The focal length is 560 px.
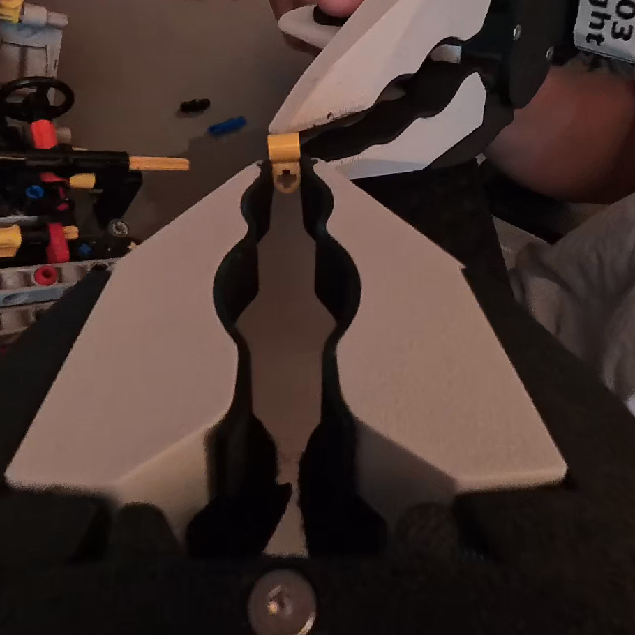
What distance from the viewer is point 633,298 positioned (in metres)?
0.333

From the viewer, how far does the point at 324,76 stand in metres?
0.141

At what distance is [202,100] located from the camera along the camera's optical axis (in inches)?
10.31

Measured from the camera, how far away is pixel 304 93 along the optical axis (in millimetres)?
142

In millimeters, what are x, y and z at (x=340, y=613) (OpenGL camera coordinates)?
(2, -25, -55)

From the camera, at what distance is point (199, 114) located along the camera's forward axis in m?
0.265

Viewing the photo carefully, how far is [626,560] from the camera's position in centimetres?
6.4

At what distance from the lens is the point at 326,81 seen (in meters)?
0.141

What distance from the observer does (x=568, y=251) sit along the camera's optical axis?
16.28 inches

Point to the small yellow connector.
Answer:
[284,162]

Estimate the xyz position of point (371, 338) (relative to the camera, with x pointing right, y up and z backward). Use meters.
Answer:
(0.008, -0.002, -0.085)
